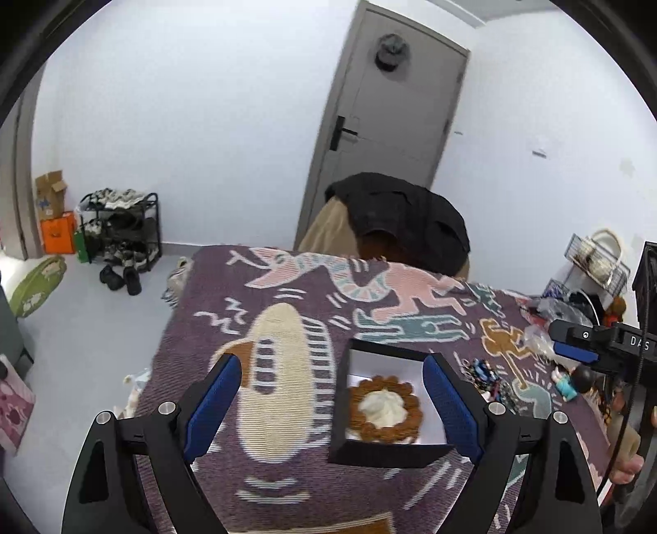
* **the black jacket @ column 398, row 222 distance from the patterned purple blanket @ column 288, row 485:** 666 mm
* **the black jacket @ column 398, row 222 camera depth:** 682 mm
* **range to the patterned purple blanket @ column 288, row 485:** 165 mm
* **farther target (the black open box @ column 344, row 411, the shoe rack @ column 119, row 230):** the shoe rack
* **farther object (point column 221, row 109 | point column 393, row 227):** point column 221, row 109
* **camera-to-point column 186, row 253 distance:** 1674 mm
* **larger camera distance point column 258, row 396 or point column 115, row 299:** point column 115, row 299
* **3D dist the shoe rack @ column 119, row 230 to point column 393, row 227:** 1695 mm
